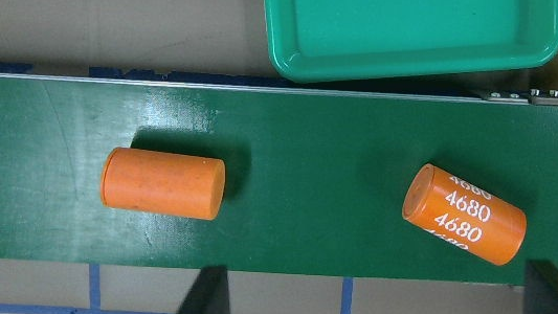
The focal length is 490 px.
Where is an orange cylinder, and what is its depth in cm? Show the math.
Pixel: (462, 214)
Endpoints: (409, 187), (520, 243)
Size in pixels = √((520 − 409)² + (243 − 187)²) = 124 px
Physical size ≈ 9.3 cm
Depth = focal length × physical size ÷ size in pixels = 490 × 9.3 ÷ 124 = 36.8 cm
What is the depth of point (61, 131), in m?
0.384
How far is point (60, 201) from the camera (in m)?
0.392
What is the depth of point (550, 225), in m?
0.395
